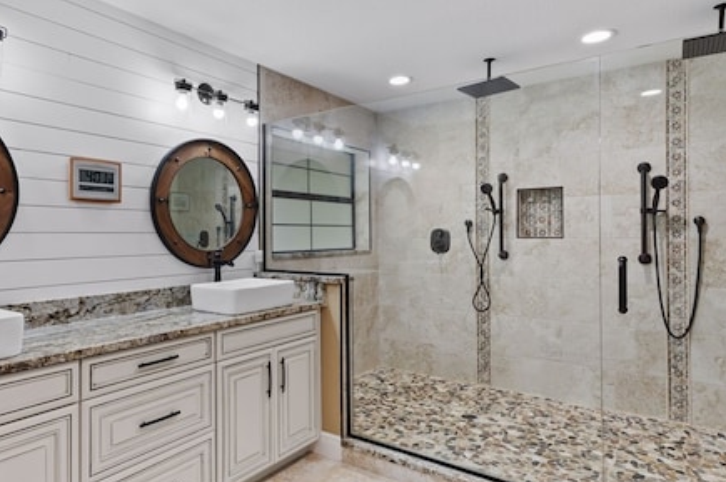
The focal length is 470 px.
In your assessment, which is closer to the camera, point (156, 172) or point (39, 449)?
point (39, 449)

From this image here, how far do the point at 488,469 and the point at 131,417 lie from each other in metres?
1.76

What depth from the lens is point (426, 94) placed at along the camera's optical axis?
3.34 meters

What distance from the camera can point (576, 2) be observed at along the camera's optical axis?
2.44 metres

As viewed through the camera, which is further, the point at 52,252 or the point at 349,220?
the point at 349,220

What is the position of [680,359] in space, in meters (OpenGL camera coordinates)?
(1.94, -0.73, -3.16)

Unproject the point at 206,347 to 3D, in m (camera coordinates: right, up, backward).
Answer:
(-0.72, -0.49, -2.11)

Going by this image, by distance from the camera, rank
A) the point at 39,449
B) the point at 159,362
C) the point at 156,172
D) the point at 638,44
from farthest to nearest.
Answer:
the point at 638,44 > the point at 156,172 > the point at 159,362 > the point at 39,449

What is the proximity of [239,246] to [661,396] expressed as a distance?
2858 mm

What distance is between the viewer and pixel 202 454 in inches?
82.4

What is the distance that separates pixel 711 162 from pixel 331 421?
8.61 ft

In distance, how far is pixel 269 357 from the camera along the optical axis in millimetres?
2460

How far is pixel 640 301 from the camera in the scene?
10.6 ft

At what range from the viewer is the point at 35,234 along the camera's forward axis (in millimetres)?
1952

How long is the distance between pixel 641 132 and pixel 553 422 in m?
1.96

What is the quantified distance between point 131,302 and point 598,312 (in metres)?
2.91

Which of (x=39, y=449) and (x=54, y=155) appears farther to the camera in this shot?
(x=54, y=155)

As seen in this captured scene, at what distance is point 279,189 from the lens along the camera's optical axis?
326 centimetres

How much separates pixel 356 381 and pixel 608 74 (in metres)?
2.64

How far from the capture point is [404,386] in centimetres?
371

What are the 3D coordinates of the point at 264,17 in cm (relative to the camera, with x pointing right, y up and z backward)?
(-53, 119, -246)

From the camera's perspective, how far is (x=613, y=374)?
3355mm

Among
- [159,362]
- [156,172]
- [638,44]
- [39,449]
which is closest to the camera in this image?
[39,449]
